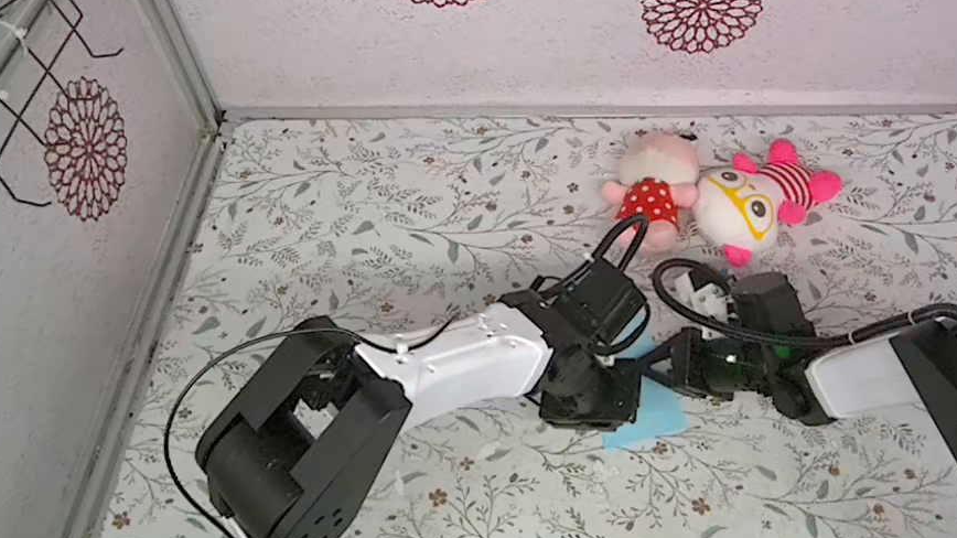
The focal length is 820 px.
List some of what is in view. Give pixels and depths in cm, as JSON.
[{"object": "yellow face plush doll", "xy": [741, 206], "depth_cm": 102.3}]
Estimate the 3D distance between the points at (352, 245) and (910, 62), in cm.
86.1
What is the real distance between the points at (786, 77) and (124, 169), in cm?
93.9
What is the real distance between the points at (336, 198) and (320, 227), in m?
0.05
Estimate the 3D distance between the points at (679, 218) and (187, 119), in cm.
75.6
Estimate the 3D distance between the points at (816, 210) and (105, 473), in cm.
91.7
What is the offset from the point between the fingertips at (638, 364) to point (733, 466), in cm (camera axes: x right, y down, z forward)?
9.7, 9.7, -7.4
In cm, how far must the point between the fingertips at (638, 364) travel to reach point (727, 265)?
17.4
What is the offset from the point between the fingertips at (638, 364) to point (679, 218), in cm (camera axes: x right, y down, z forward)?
6.1, -16.9, 9.2
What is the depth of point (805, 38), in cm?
119.3
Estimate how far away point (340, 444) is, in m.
0.48
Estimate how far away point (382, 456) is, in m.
0.51
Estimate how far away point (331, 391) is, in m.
0.54
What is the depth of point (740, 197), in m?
1.02
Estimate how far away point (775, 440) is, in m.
0.92
